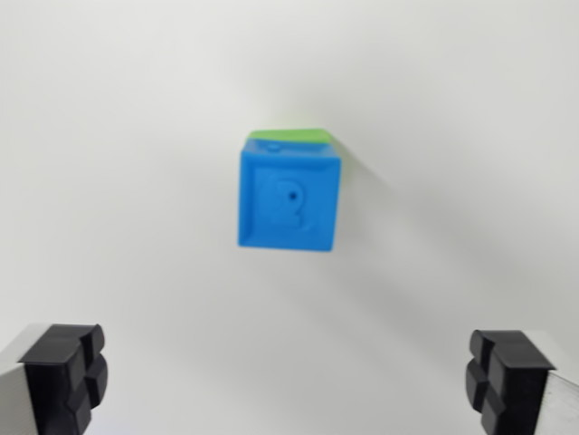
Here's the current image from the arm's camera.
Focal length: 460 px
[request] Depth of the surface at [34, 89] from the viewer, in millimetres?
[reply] 329 millimetres.
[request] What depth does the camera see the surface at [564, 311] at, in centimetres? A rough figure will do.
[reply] 38 centimetres.
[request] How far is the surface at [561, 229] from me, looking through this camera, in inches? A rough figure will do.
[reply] 14 inches.
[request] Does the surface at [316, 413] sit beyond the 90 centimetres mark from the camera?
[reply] No.
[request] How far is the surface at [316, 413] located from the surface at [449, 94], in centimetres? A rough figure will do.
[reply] 29 centimetres.
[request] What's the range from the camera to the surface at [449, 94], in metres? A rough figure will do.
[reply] 0.33 metres.
